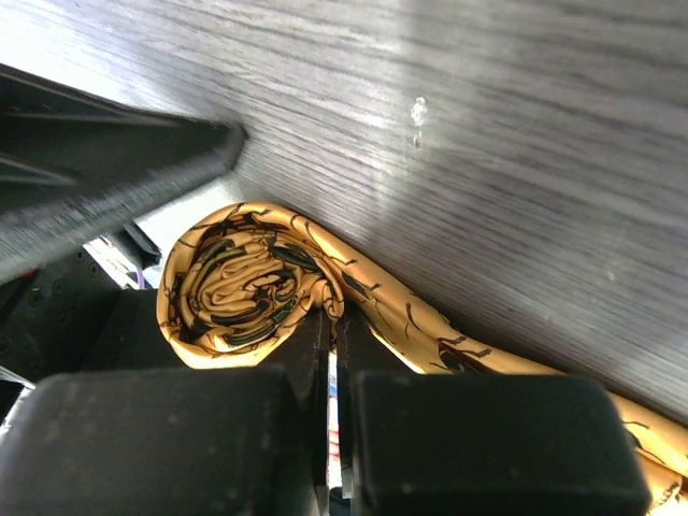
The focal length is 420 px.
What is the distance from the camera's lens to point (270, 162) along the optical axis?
10.9 centimetres

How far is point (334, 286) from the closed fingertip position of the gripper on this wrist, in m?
0.033

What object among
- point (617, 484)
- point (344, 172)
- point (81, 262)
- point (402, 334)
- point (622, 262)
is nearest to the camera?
point (617, 484)

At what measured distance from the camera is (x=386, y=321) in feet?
0.375

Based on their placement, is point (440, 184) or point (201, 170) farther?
point (201, 170)

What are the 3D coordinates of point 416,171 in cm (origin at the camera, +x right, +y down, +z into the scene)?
(1.3, -1.5, 7.5)

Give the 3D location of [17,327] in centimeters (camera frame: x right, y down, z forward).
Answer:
(-10.7, 2.3, 13.5)

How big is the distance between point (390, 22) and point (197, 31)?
48 millimetres

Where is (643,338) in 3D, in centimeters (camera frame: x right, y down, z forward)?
(5.2, 1.4, 7.2)

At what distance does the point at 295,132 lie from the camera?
0.296ft

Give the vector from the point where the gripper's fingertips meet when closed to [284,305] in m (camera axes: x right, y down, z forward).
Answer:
(-0.015, -0.004, -0.027)

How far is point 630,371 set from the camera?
0.270ft

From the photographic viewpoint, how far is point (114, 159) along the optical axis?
3.84 inches

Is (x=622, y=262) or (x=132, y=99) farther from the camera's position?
(x=132, y=99)

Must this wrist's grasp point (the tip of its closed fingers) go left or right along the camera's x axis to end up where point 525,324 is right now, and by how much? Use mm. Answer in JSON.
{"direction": "right", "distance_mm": 43}

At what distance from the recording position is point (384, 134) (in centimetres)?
7.3

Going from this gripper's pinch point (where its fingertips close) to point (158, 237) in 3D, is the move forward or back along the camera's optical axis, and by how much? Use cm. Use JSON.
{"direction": "forward", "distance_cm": 17.0}

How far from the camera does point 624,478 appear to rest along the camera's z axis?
1.15 inches

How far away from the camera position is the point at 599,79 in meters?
0.045

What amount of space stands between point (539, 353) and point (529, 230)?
4.4cm

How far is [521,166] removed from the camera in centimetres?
6.0

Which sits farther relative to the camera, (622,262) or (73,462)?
(622,262)

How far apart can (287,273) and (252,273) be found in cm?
1.1

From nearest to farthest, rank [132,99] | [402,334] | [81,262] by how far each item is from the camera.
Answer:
1. [402,334]
2. [132,99]
3. [81,262]

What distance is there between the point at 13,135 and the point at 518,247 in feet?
0.394

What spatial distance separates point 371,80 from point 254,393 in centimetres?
4.9
